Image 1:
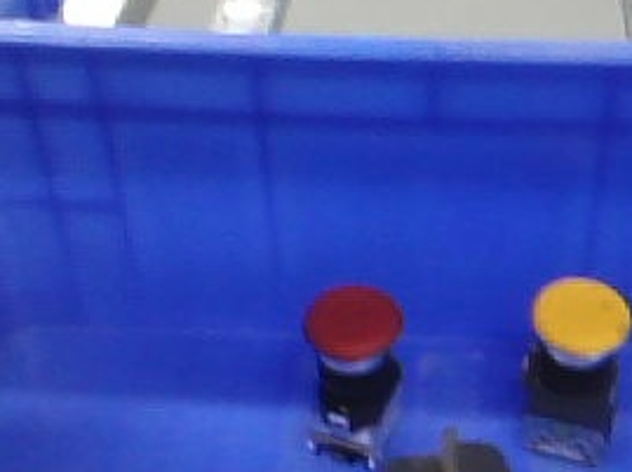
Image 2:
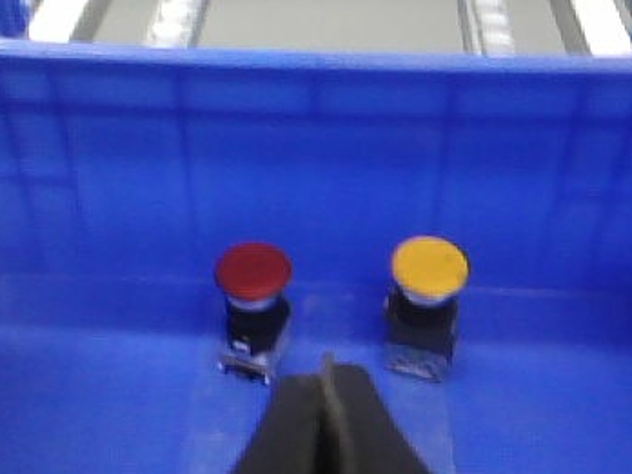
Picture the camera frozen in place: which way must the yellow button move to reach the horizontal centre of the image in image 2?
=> Left
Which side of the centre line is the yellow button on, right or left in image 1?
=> Right
